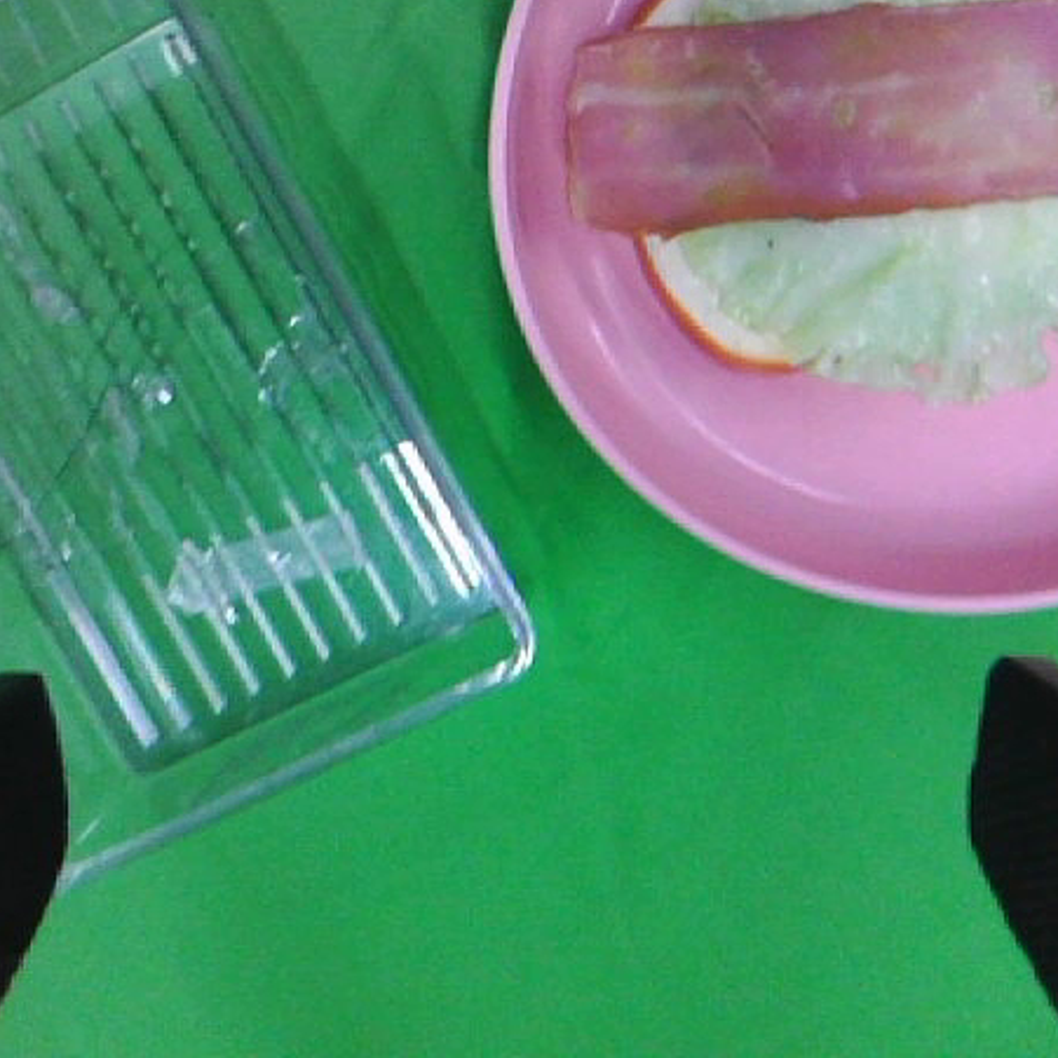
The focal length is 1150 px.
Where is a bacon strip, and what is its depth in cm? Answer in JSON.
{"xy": [862, 109], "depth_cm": 24.8}
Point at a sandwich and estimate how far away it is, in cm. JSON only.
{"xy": [899, 160], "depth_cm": 24.9}
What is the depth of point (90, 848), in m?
0.324
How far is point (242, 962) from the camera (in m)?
0.326
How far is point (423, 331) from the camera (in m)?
0.296
